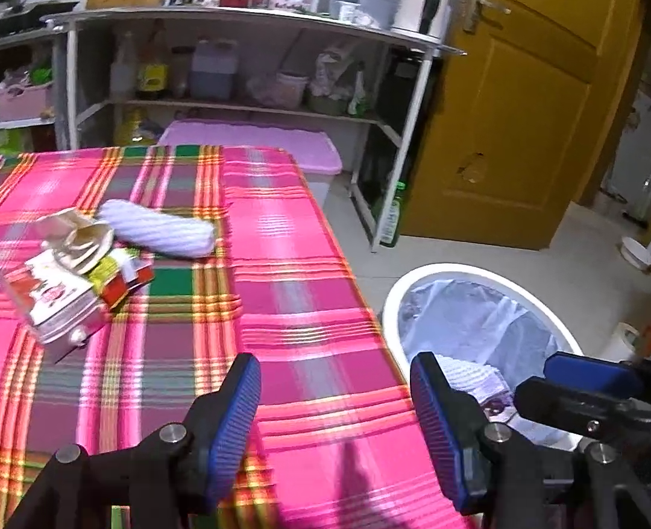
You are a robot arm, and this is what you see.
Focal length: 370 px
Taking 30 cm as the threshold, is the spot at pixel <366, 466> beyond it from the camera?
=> no
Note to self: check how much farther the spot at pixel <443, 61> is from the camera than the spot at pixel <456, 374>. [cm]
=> 63.1 cm more distance.
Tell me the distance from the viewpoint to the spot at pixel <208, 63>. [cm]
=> 106.5 cm or so.
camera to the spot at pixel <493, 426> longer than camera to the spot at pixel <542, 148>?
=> no
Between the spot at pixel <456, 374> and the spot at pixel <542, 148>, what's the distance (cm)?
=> Somewhere around 125.5 cm.
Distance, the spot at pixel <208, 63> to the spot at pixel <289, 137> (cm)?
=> That's roughly 38.6 cm.
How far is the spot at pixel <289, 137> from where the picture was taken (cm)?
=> It's 115.6 cm away.
